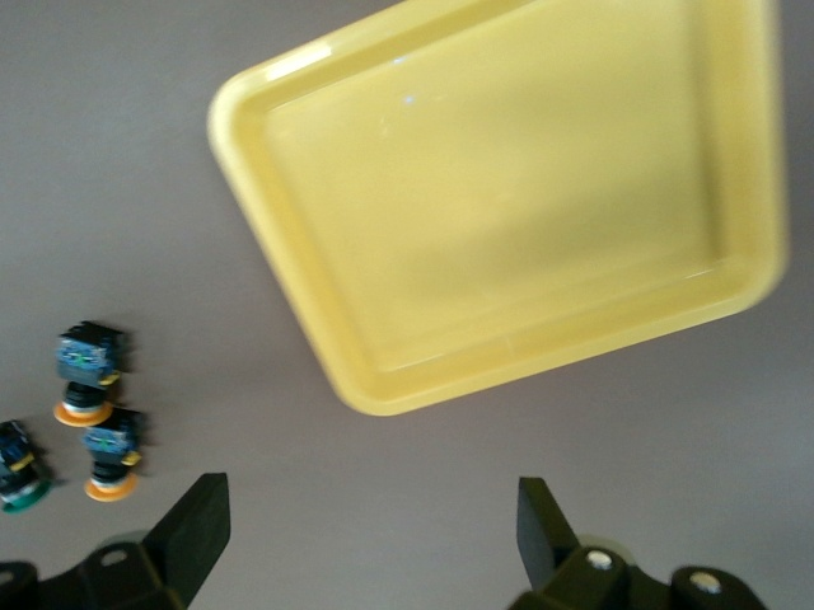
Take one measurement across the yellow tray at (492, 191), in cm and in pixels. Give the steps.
True size ≈ 33.8 cm
Opposite edges: (263, 250), (774, 95)
Size in the image = sqrt((774 - 263)^2 + (250 - 95)^2) = 534 px
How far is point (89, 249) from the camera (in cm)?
36.8
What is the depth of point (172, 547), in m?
0.114
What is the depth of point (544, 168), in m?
0.341
